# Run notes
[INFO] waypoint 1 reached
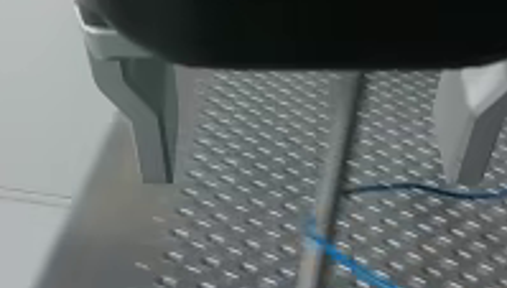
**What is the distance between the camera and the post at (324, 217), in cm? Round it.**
32cm

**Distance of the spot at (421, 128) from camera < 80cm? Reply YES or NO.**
YES

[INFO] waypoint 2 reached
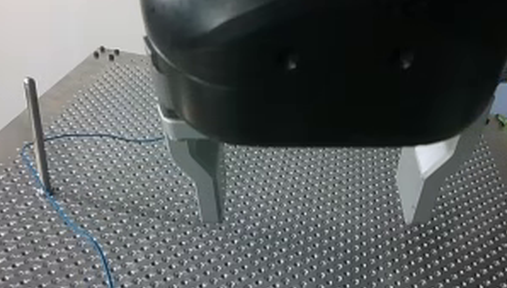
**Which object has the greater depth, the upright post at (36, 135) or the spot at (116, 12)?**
The spot at (116, 12)

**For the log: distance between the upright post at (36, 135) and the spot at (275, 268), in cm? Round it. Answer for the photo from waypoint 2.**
32cm

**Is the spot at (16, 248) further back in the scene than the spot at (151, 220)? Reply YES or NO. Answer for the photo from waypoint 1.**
YES

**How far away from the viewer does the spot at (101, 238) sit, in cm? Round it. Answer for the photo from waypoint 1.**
42cm

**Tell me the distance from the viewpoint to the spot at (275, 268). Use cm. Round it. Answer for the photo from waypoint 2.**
59cm

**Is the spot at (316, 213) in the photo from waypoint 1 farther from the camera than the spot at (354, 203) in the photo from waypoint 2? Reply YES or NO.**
NO

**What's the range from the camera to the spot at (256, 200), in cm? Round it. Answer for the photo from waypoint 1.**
47cm

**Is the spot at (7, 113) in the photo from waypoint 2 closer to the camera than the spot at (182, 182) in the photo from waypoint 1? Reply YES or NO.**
NO

